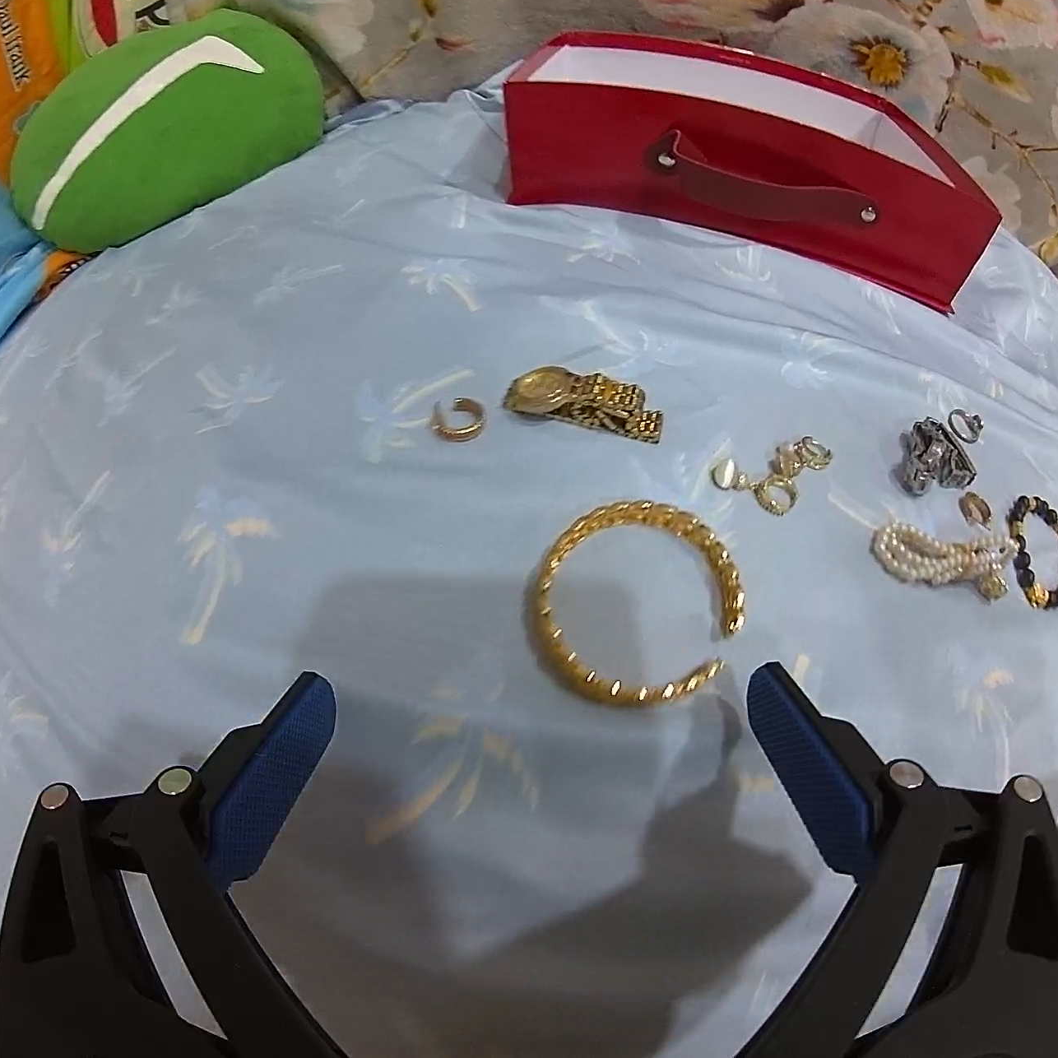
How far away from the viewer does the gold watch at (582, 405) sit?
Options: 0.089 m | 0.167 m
0.167 m
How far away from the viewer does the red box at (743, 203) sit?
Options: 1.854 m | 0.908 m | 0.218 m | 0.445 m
0.218 m
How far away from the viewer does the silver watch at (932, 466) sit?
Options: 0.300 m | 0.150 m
0.150 m
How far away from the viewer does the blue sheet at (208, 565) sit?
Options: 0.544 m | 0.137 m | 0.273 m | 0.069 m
0.137 m
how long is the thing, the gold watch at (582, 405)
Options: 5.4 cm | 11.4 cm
5.4 cm
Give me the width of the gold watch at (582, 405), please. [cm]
1.9 cm
